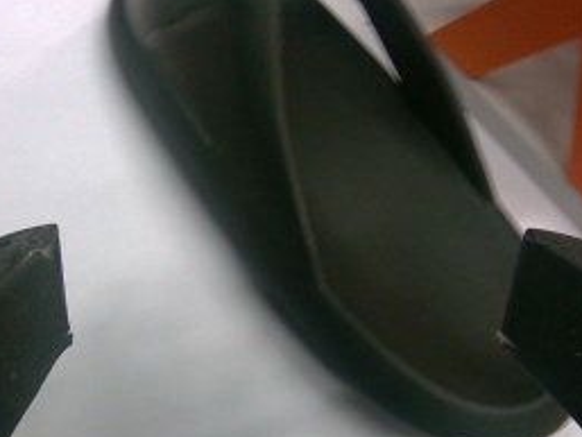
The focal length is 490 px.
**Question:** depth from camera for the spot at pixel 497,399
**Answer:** Approximately 0.144 metres.

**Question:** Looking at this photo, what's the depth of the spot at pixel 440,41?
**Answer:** Approximately 0.273 metres.

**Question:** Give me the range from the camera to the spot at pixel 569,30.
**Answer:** Approximately 0.216 metres.

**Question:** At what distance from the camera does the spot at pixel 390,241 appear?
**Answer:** Approximately 0.172 metres.

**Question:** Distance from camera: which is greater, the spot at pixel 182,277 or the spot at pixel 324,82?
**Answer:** The spot at pixel 324,82.

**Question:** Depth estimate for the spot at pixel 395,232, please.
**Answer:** Approximately 0.175 metres.

